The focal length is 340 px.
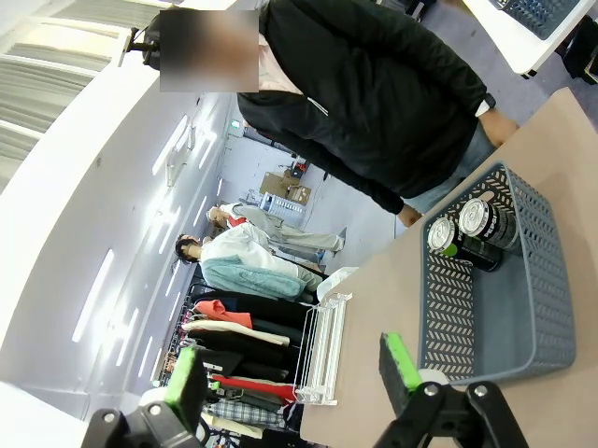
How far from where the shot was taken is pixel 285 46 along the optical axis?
0.635 meters

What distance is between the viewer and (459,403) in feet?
0.287

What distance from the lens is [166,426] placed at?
85 mm

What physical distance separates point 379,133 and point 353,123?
0.065 meters

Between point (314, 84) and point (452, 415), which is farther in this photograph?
point (314, 84)

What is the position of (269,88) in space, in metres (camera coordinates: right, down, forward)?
(-0.055, -0.328, 0.714)

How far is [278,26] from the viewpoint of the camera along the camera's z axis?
2.019 feet

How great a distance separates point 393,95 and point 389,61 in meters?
0.079

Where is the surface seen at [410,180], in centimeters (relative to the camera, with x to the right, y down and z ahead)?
(29.5, -13.7, 82.2)

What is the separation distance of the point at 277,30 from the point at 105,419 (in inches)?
28.38

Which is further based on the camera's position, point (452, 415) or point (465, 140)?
point (465, 140)

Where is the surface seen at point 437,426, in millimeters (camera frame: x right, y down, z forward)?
(43, 58, 85)

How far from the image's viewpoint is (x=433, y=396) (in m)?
0.089

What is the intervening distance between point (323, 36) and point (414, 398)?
2.314 ft

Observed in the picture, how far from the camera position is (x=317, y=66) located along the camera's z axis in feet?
2.146

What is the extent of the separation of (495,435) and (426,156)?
30.80 inches

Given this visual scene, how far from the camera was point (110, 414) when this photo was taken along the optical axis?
84 millimetres

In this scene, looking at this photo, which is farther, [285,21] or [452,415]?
[285,21]

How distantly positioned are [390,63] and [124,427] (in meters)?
0.771

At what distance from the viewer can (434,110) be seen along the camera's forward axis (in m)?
0.700

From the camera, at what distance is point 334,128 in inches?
29.48
